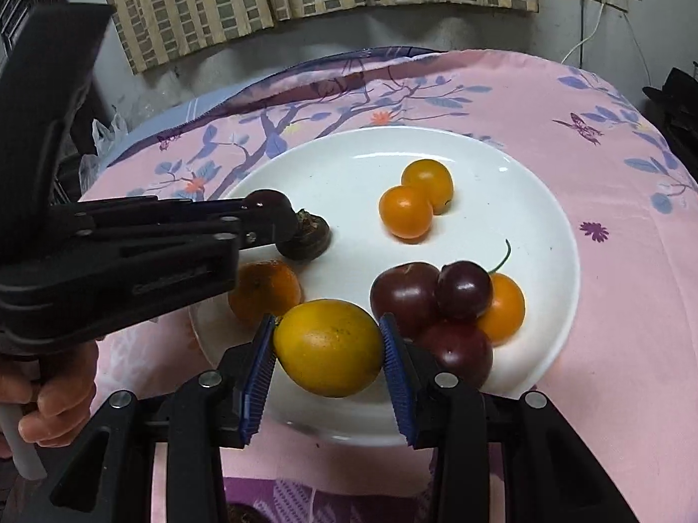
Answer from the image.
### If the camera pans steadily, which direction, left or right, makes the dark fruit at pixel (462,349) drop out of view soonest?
left

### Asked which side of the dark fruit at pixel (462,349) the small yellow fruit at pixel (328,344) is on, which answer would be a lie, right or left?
right

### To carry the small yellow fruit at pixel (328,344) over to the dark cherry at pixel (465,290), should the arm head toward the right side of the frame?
yes

